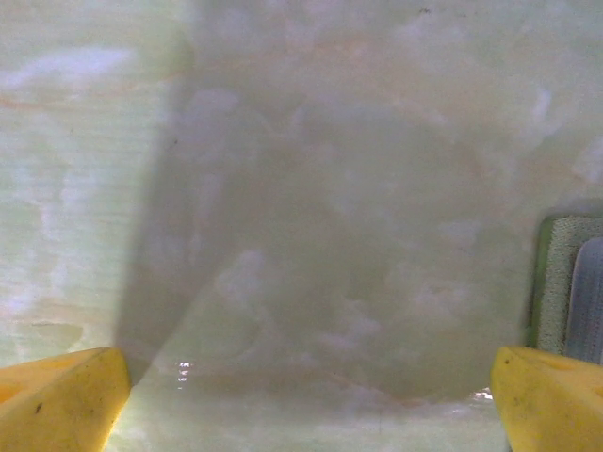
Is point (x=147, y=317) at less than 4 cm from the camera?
No
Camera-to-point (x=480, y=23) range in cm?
Its depth is about 8.6 cm.
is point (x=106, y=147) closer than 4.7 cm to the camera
No
